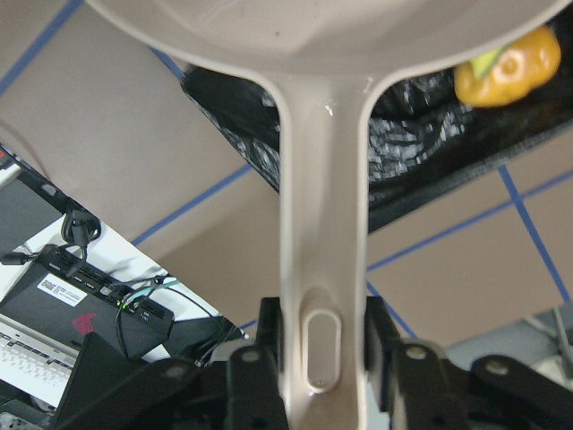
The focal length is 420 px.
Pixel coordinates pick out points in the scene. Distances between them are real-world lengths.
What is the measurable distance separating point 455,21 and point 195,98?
0.251 meters

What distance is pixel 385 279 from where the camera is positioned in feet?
2.084

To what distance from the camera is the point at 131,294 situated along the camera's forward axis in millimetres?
748

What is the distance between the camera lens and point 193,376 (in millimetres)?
105

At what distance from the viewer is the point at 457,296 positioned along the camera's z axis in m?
0.656

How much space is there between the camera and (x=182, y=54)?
0.154m

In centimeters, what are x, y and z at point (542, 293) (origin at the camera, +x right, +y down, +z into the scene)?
(38.4, 12.3, 64.5)

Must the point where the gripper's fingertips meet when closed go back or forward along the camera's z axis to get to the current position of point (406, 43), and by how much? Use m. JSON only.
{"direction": "forward", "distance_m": 0.036}

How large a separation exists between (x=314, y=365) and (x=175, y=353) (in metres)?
0.820

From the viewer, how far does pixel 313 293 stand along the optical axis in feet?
0.509

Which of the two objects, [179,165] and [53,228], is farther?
[53,228]

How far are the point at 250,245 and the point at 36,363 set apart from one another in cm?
58.6

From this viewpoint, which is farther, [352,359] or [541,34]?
[541,34]

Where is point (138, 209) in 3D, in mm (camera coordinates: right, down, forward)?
(-210, -6, 566)

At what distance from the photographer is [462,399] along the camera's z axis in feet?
0.285

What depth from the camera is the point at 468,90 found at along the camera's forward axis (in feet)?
1.269

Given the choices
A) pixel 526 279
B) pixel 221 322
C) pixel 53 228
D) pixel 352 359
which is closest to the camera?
pixel 352 359

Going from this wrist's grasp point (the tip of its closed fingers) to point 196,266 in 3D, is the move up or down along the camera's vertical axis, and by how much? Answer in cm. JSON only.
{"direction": "down", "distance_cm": 4.0}

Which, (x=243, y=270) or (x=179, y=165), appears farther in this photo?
(x=243, y=270)

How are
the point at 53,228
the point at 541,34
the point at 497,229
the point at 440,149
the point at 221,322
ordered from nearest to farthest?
the point at 541,34
the point at 440,149
the point at 497,229
the point at 53,228
the point at 221,322

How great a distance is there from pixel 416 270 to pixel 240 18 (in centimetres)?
50.6

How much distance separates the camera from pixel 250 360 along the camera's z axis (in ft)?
0.348

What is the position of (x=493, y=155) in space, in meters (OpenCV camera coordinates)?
(0.192, -0.056, 0.401)

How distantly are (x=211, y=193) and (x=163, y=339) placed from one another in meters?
0.381

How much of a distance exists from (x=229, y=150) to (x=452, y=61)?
37.4cm

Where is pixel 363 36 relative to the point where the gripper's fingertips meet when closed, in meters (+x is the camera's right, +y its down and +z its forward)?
(0.021, -0.123, 0.038)

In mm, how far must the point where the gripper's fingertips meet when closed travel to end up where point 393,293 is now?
523
